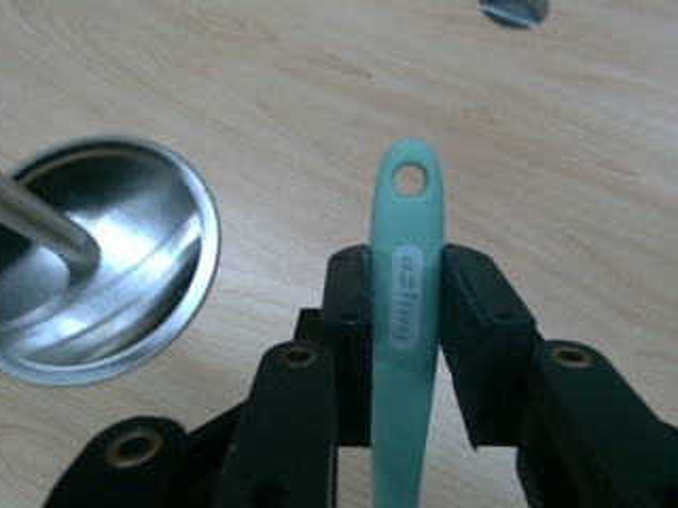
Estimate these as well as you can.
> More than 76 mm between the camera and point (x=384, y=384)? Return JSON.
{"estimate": true}
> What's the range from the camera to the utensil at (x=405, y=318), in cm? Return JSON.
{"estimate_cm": 10.2}
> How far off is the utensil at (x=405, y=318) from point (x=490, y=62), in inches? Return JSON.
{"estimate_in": 10.2}
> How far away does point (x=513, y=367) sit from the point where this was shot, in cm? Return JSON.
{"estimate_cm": 7.4}
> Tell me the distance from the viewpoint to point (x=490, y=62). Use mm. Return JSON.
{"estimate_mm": 300}
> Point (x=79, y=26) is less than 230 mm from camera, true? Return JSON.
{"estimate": false}
